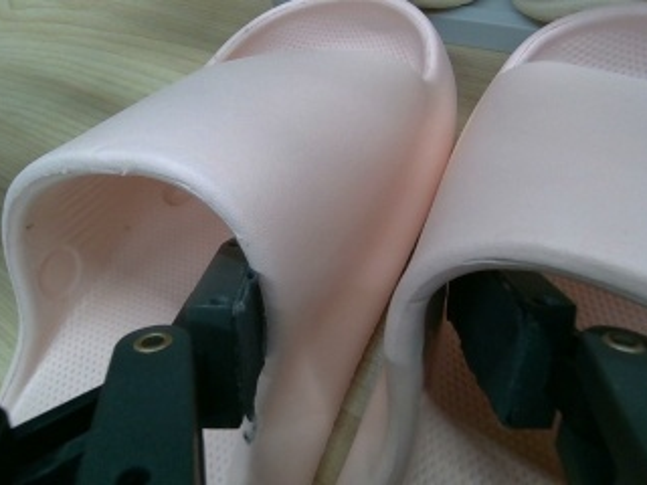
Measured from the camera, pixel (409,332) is 7.6 cm away.
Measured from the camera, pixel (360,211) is 9.7 cm away.
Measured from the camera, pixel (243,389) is 7.2 cm away.
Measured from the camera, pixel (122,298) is 15.2 cm away.
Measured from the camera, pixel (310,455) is 9.9 cm away.
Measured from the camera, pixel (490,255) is 6.4 cm away.
